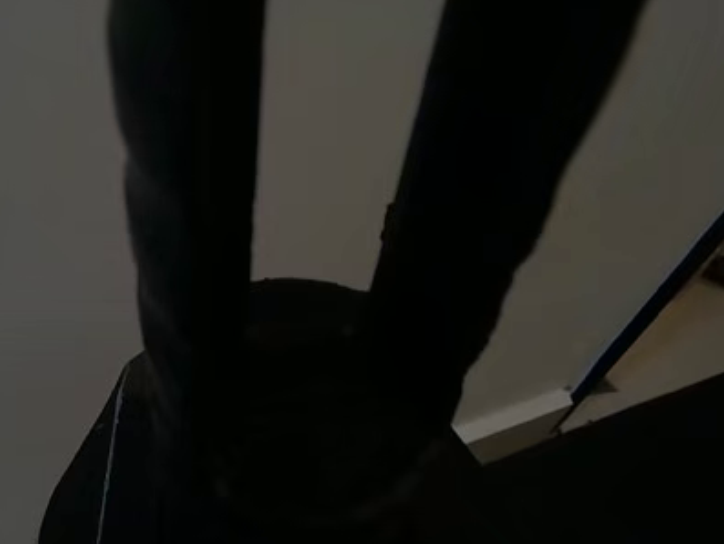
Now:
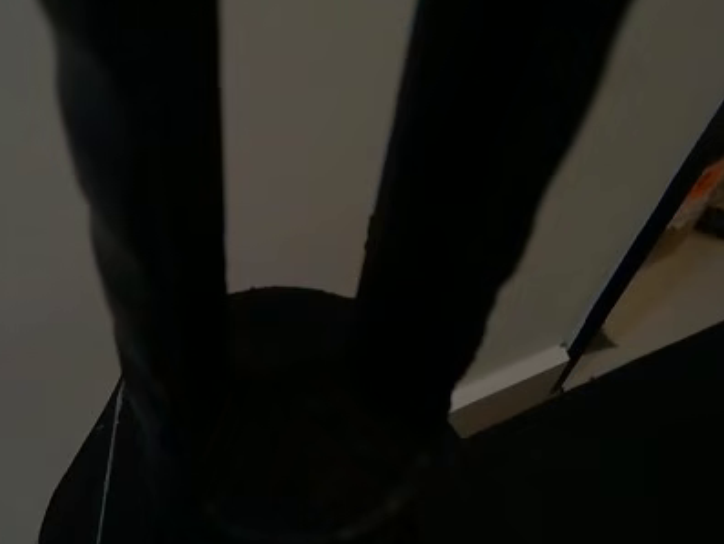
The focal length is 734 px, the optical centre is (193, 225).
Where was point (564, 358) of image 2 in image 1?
[567, 402]
